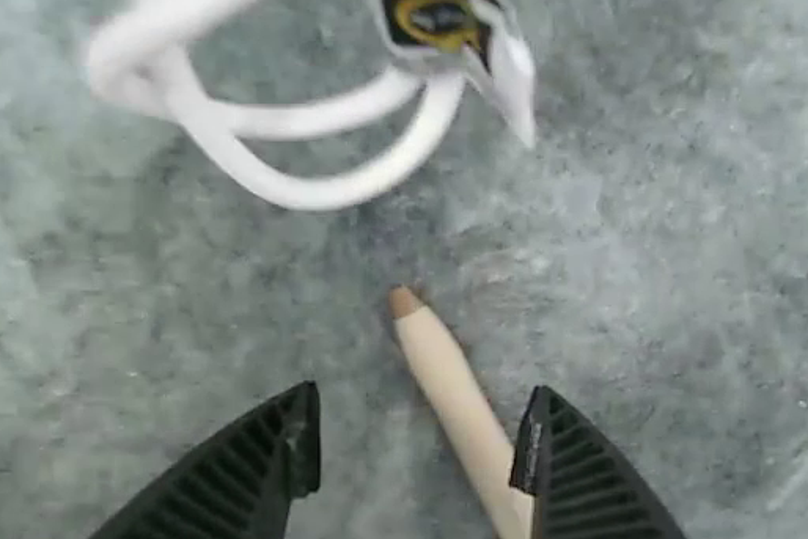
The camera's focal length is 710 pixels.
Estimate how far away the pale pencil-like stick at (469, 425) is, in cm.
15.0
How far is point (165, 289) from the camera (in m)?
0.152
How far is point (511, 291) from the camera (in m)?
0.155
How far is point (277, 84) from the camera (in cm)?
15.3
